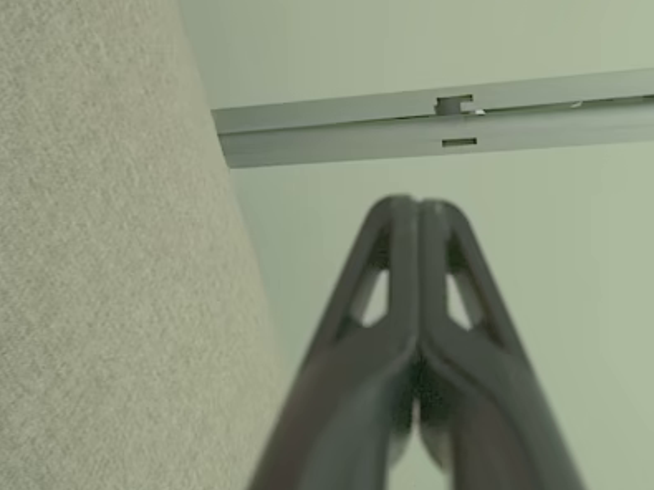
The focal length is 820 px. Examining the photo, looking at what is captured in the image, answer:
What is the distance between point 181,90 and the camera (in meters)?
0.349

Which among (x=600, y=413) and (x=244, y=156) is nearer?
(x=244, y=156)

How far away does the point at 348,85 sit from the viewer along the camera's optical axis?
752mm

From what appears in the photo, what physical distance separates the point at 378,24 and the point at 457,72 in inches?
3.41

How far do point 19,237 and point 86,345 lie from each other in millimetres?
49

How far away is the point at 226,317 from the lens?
38.4cm

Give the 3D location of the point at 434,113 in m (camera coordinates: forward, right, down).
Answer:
(0.766, 0.105, -0.128)

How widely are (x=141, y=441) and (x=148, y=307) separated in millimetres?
49

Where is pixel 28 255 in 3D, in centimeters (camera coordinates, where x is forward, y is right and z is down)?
(24.0, -8.6, 0.3)

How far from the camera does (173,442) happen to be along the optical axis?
33.0cm

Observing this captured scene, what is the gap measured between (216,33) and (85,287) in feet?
1.674

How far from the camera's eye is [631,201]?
0.783m

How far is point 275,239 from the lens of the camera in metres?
0.884

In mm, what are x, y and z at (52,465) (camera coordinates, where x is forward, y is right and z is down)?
(248, -81, 65)

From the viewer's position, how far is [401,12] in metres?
0.697

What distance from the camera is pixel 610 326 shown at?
883mm

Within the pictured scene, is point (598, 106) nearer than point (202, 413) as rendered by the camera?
No

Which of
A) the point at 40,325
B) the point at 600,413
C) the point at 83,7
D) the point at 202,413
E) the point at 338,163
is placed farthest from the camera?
the point at 600,413

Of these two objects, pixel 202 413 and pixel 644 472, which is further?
pixel 644 472

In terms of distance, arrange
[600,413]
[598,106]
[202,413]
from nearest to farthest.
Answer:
[202,413]
[598,106]
[600,413]

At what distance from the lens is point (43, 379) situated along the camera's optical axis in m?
0.246

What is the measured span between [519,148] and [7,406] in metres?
0.615

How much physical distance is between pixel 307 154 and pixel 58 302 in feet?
1.868
